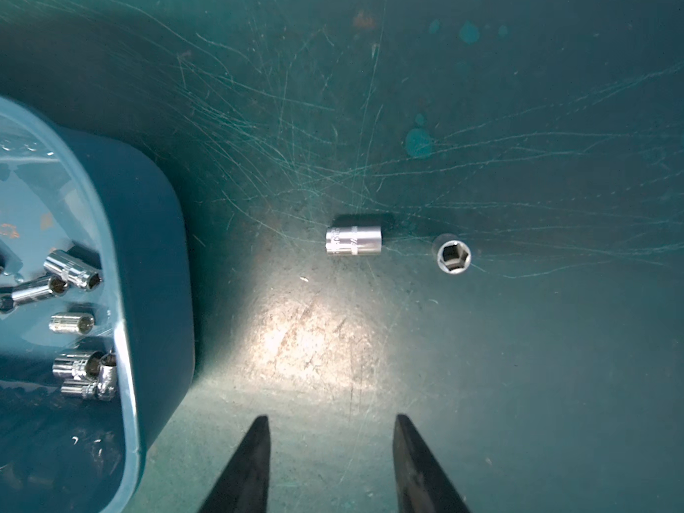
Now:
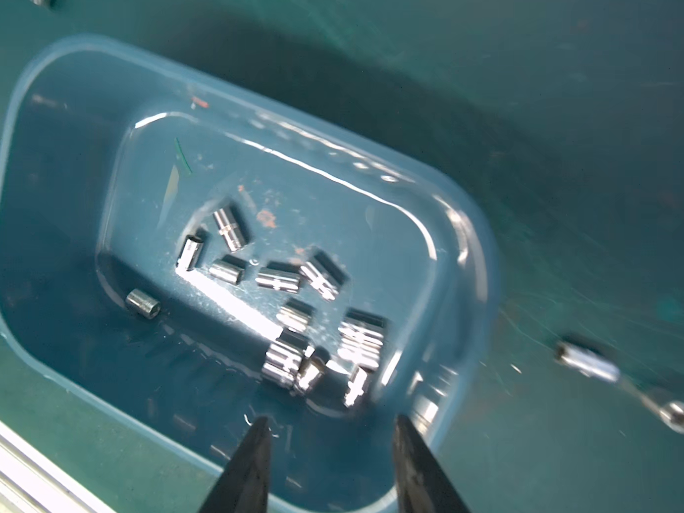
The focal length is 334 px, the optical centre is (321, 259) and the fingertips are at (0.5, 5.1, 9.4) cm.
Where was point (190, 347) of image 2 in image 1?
[1, 395]
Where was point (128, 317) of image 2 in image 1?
out of view
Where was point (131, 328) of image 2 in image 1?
out of view
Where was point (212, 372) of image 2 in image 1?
[32, 413]
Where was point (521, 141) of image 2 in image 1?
[199, 30]
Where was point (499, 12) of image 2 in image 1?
out of view
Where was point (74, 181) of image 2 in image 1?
out of view
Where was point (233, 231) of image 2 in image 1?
out of view
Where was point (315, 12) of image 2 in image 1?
out of view
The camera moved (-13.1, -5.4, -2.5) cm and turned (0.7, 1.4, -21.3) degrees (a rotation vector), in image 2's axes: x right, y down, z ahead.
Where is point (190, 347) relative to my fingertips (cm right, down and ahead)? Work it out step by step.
Match in image 1: (1, 395)
Lens distortion: small
With the camera's turn undone = (1, 395) rotated by (-0.7, -1.4, 21.3) degrees = (-45, 272)
Parallax in x = -45 - 190 = -235 px
Pixels from centre = -45 - 321 = -366 px
Depth = (focal length * move right - pixels from centre * move ahead) / parallax = (334 * (-13.1) - (-366) * (-2.5)) / (-235) = (-4375.4 - 915) / (-235) = -5290.4 / (-235) = 22.5 cm
Right of the camera: about -8.9 cm
Down from the camera: about 5.6 cm
Offset = (right, down, depth) - fingertips = (-8.9, 5.6, 22.5) - (0.5, 5.1, 9.4) = (-9.4, 0.5, 13.1) cm
Is that point where the fingertips would close? no
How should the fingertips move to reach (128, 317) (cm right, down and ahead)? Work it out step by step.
Match in image 1: out of view, so can't triangulate
Depth by eye: about 22.8 cm
Right of the camera: about -13.3 cm
Down from the camera: about 3.7 cm
Offset = (right, down, depth) - fingertips = (-13.3, 3.7, 22.8) - (0.5, 5.1, 9.4) = (-13.8, -1.4, 13.4) cm
Is that point where the fingertips would close? no
